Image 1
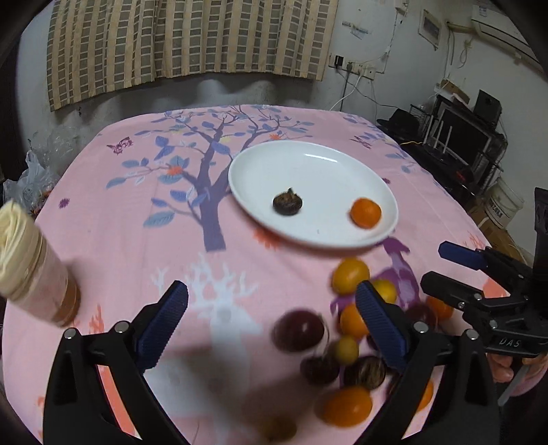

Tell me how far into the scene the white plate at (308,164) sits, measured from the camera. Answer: roughly 14.4 in
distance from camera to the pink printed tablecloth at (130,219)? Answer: roughly 9.2 in
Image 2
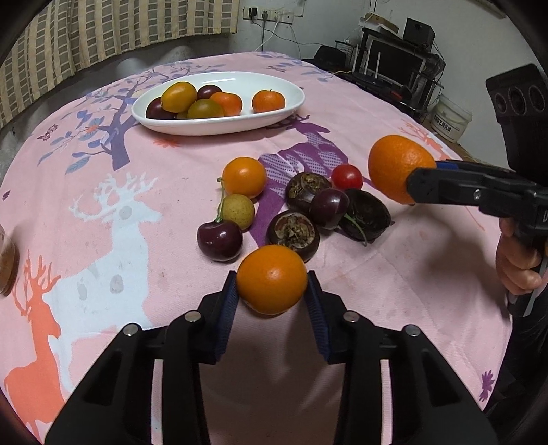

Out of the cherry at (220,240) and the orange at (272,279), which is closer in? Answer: the orange
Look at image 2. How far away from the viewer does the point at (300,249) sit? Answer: roughly 5.2 in
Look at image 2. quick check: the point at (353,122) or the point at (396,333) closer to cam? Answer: the point at (396,333)
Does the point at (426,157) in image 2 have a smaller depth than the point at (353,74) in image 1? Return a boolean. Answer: true
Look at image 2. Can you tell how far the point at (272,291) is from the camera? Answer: roughly 3.9 in
